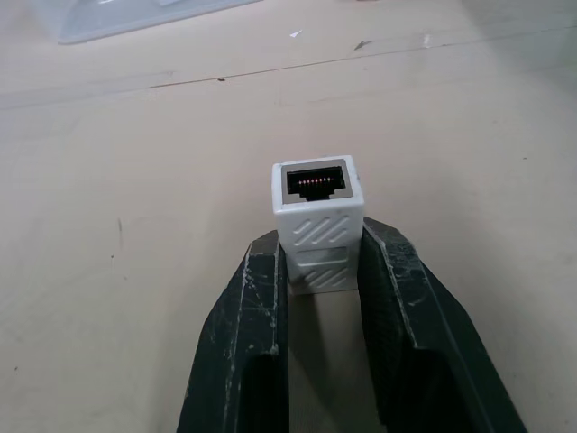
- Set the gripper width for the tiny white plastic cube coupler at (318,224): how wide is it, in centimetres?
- 2.0 cm
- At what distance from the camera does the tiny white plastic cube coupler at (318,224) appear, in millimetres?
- 82 mm
